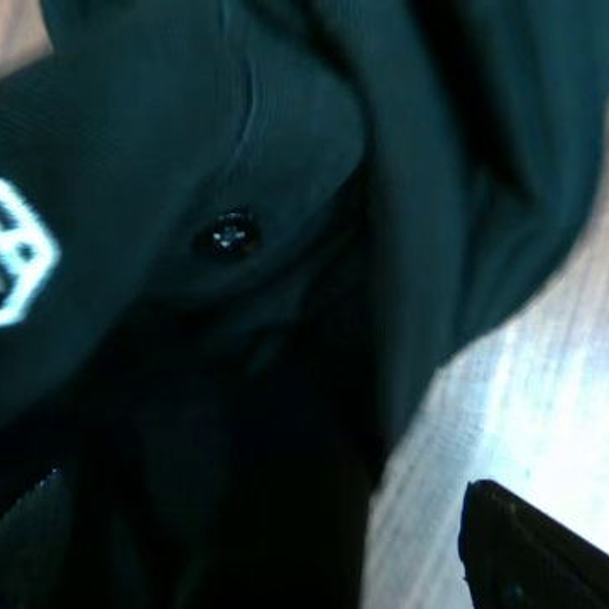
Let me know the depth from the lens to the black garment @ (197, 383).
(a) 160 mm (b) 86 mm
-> a
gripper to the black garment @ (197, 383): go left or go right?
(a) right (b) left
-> b
